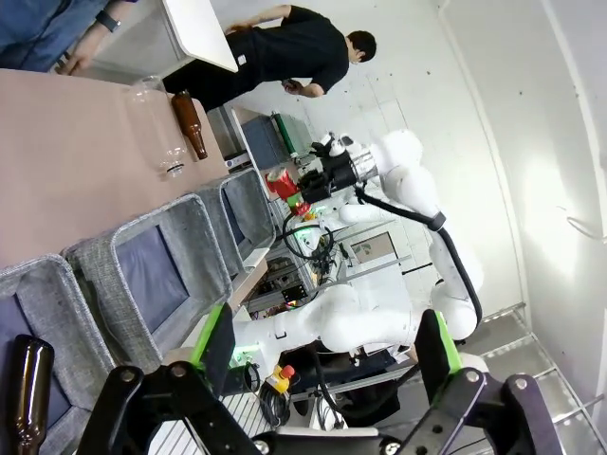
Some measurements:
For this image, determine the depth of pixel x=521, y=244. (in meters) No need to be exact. 2.90 meters
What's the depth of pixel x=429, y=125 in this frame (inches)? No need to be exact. 118 inches
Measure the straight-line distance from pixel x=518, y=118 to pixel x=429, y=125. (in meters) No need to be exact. 0.89 meters
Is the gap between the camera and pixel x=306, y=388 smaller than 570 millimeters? no
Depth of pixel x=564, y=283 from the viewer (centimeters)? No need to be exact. 221 centimeters
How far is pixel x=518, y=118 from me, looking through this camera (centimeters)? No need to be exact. 230 centimeters
